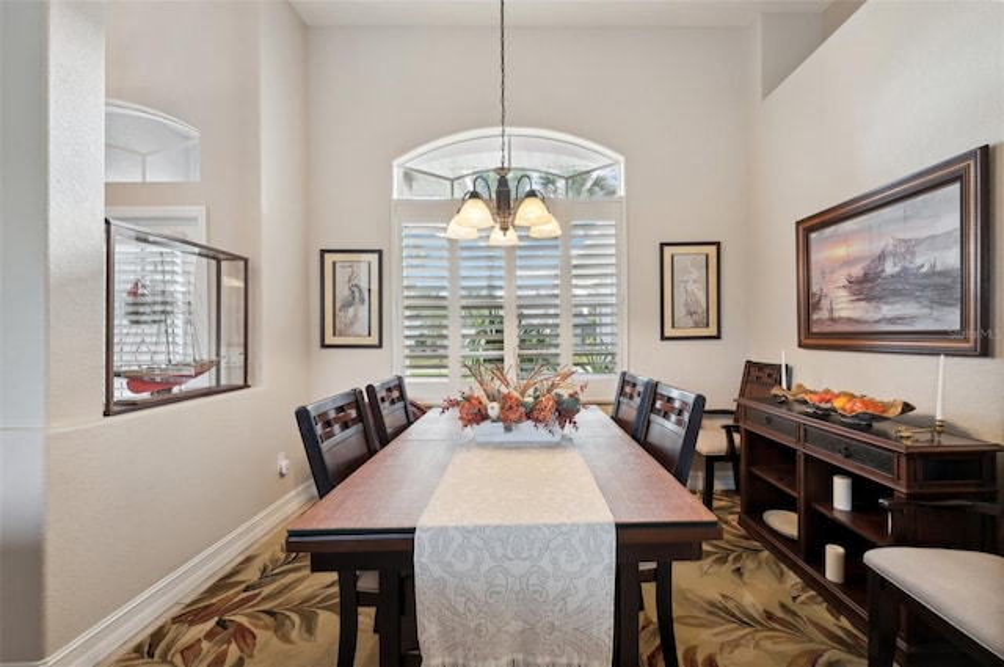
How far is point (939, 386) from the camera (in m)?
1.66
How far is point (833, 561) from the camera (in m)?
2.00
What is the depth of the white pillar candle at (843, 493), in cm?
207.2
